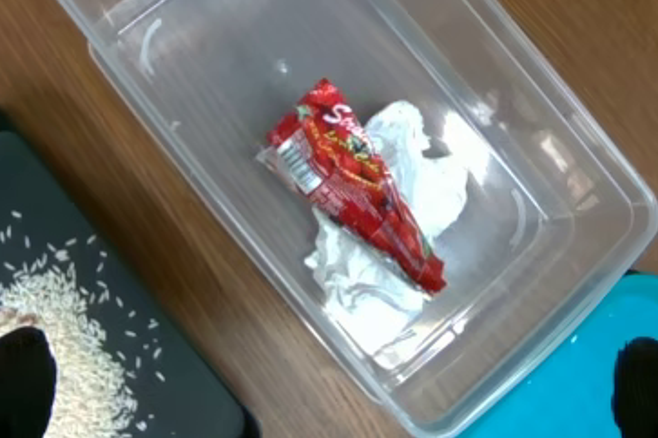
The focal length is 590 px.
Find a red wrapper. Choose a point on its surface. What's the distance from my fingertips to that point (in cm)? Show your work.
Where the fingertips would meet: at (332, 362), depth ≈ 9.5 cm
Red wrapper: at (321, 154), depth ≈ 33.7 cm
Ahead = object depth − fingertip depth = 33.7 − 9.5 = 24.2 cm
Right of the fingertips ≈ -0.9 cm
Down from the fingertips ≈ -3.3 cm
Total distance = √(ahead² + right² + down²) = √(24.2² + (-0.9)² + (-3.3)²) = 24.4 cm
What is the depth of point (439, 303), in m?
0.40
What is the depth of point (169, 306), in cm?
37.6
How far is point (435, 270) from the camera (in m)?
0.33
